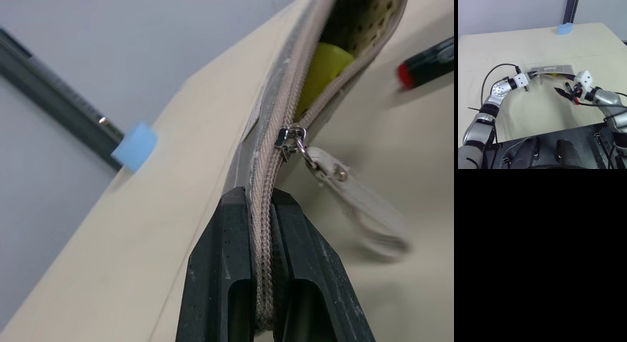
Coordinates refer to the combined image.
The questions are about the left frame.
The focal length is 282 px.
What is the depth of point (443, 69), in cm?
18.7
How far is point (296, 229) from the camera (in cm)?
6.8
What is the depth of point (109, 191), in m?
0.608
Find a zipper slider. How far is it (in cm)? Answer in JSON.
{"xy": [289, 137], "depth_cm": 8.3}
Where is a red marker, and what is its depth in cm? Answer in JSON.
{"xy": [426, 62], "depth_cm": 18.9}
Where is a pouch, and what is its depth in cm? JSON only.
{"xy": [266, 163], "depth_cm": 8.0}
